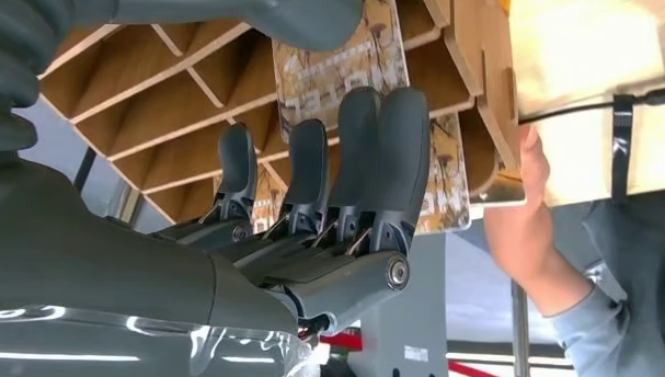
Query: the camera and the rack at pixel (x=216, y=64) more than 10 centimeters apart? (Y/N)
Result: Y
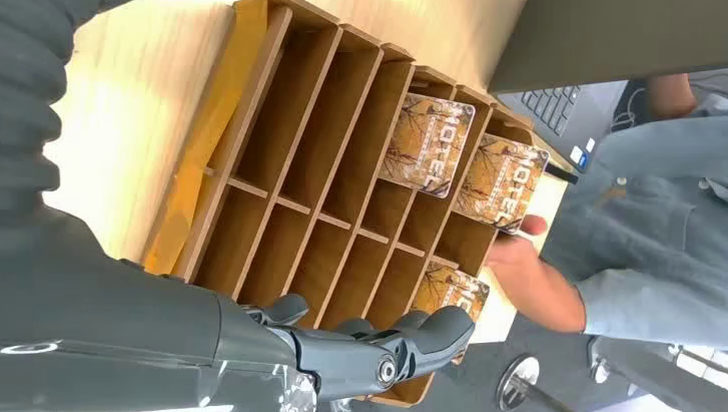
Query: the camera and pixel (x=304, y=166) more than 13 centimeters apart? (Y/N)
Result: Y
